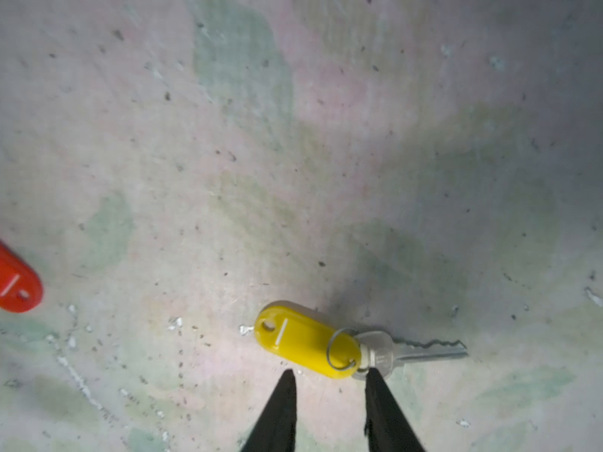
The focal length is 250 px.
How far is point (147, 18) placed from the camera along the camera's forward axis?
0.095 m

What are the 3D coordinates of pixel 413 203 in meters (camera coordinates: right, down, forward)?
(0.044, -0.008, 0.097)

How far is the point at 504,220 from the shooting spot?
0.094 m

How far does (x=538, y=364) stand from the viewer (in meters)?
0.104

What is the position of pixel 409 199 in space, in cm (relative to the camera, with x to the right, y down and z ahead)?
(4.3, -1.0, 9.6)

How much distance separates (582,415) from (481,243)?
0.334 ft

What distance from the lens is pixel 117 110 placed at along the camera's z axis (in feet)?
0.337

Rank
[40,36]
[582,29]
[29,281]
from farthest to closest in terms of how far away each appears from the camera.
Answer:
[29,281]
[40,36]
[582,29]

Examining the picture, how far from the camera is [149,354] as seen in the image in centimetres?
12.4

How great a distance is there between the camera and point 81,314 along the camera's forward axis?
123mm

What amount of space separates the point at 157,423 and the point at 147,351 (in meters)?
0.040

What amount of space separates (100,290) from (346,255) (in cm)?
10.8

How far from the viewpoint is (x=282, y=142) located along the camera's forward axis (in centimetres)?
9.8

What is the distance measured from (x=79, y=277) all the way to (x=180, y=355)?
0.053 metres

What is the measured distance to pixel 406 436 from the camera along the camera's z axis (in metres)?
0.060

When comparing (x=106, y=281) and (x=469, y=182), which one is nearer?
(x=469, y=182)

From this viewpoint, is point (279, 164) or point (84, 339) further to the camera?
point (84, 339)

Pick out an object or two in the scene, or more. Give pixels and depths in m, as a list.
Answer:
- keys (304, 341): 0.106 m
